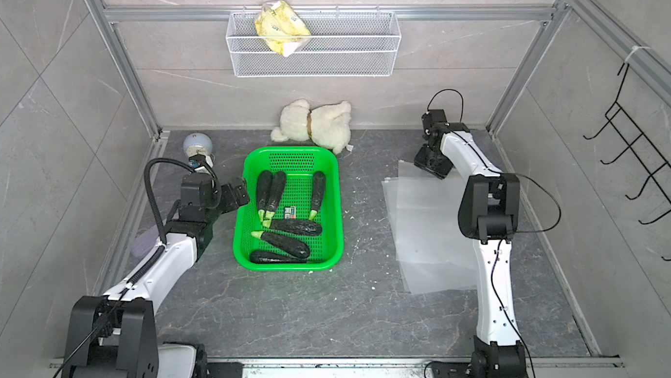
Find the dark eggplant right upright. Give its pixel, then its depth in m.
(319, 178), 1.038 m
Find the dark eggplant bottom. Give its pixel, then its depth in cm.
(257, 256), 89.0 cm
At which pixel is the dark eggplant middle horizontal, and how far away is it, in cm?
(305, 227), 93.8 cm
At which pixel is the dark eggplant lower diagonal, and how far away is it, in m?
(280, 244), 0.917 m
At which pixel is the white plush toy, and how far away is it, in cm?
(327, 126), 111.5 cm
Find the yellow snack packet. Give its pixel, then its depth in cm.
(281, 26), 88.6 cm
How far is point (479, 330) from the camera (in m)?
0.697
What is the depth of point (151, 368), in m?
0.447
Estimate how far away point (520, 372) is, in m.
0.654
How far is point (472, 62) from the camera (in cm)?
106.6
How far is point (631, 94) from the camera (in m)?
0.755
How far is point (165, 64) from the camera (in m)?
1.080
